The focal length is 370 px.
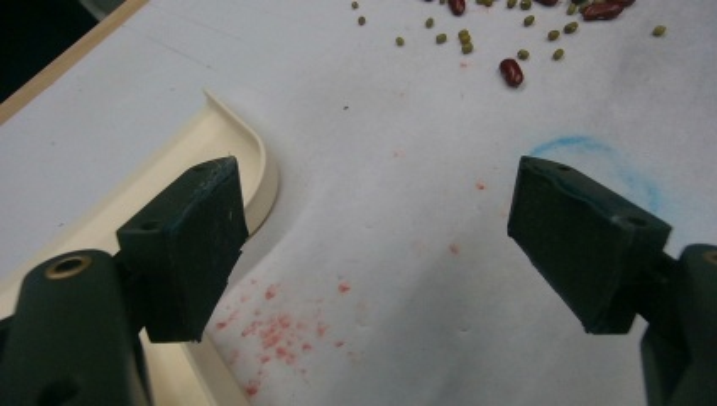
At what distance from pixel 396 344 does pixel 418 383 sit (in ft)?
0.048

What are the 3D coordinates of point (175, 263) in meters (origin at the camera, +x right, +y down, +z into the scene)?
(-0.036, 0.012, 0.071)

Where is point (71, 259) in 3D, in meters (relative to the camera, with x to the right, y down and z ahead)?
(-0.054, 0.011, 0.069)

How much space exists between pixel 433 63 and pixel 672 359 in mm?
164

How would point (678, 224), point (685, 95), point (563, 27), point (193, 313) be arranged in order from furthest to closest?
1. point (563, 27)
2. point (685, 95)
3. point (678, 224)
4. point (193, 313)

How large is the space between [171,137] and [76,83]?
0.152 metres

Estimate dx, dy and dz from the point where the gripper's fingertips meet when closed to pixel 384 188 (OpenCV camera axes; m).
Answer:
(0.007, -0.002, 0.056)

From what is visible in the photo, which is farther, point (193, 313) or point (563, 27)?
point (563, 27)

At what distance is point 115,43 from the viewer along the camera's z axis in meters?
0.317

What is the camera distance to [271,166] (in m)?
0.172

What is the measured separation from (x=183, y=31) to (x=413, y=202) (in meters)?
0.253

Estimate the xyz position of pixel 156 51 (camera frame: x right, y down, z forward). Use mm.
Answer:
(-160, -120, 288)

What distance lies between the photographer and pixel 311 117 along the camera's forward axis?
0.654 feet

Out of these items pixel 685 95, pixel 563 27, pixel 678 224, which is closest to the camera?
pixel 678 224

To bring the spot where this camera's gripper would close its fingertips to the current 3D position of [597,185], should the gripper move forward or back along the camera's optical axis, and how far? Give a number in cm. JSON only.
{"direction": "back", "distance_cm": 2.2}

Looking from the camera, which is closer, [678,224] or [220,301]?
[678,224]

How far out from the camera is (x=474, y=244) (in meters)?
0.140

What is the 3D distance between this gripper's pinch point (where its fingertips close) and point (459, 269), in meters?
0.053

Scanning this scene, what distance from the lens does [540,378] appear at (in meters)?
0.114

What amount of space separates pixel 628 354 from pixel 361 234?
0.098 metres

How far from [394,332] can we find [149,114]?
22.1cm

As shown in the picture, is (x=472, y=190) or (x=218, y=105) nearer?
(x=472, y=190)

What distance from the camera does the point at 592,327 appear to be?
0.255 feet

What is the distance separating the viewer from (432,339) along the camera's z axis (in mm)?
128

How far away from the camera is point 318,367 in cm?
13.4

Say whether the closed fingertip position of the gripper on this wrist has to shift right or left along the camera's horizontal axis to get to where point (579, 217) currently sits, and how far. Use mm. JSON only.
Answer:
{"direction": "right", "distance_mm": 44}

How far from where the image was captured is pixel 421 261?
0.469 feet
